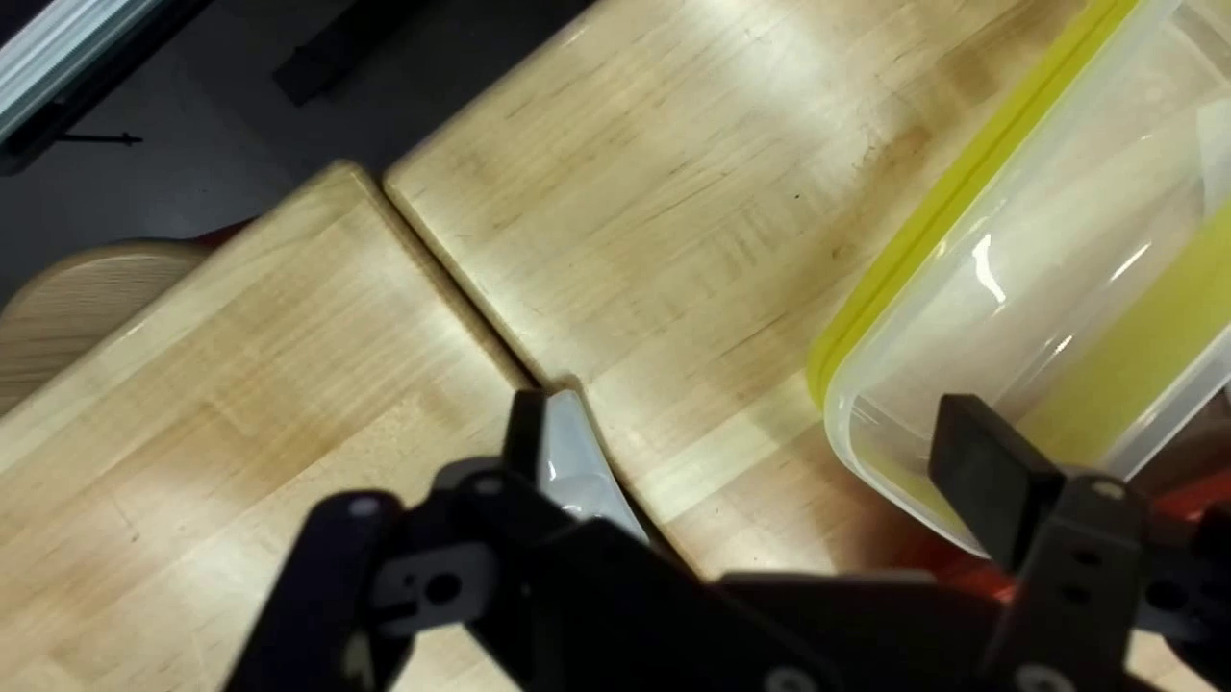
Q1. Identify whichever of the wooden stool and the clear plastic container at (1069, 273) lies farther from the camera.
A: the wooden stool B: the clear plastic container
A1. A

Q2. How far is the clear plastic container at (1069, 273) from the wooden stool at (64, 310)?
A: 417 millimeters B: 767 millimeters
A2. B

